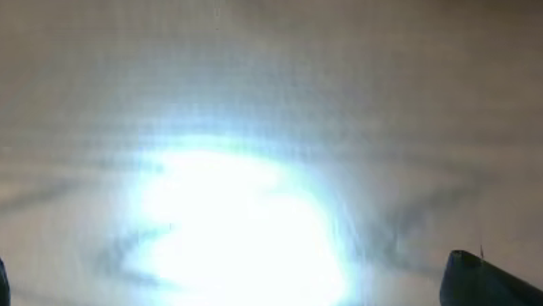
Given the spot at pixel (274, 238) and the spot at pixel (414, 68), return the one farther from the camera. -> The spot at pixel (274, 238).
At what distance from the camera does the spot at pixel (56, 14) appear in inches? Roughly is fine. -> 7 inches.
Estimate the real-world distance between the spot at pixel (292, 94) and the spot at pixel (86, 89). Give it in inches. Roughly is fine. -> 4 inches.
If I'm looking through this camera, how far away is the spot at pixel (486, 21) in inches? Roughly is fine. -> 7 inches.
How far does the spot at pixel (511, 172) lie from the point of view of this shot in inches? Roughly is fine. -> 8 inches.
